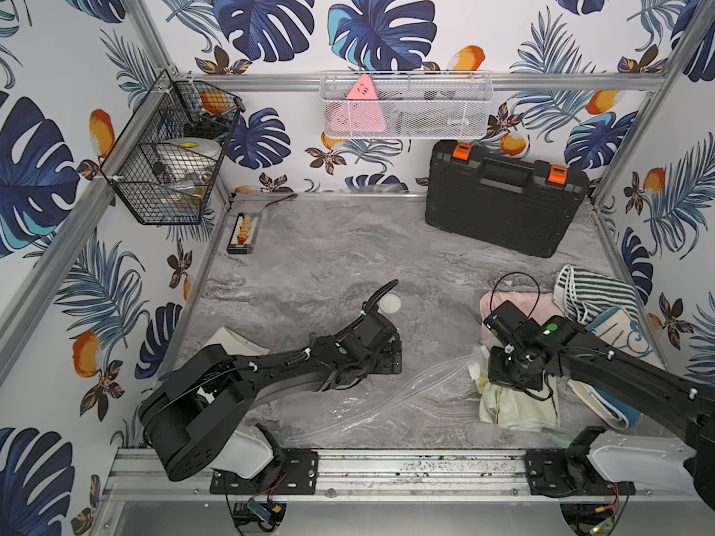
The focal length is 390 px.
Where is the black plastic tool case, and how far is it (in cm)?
(532, 208), 93.6 cm
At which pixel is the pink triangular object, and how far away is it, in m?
(362, 113), 0.911 m
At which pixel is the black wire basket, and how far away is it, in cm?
(160, 170), 85.9 cm
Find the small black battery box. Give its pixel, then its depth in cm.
(242, 237), 111.2 cm
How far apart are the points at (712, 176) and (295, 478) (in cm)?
104.4
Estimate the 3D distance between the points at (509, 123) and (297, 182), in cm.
66.4
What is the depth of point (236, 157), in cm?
116.4
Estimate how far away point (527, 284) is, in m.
1.037
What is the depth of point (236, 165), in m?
1.184
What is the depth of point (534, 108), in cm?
102.9
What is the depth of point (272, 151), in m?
1.155
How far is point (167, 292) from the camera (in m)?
0.985
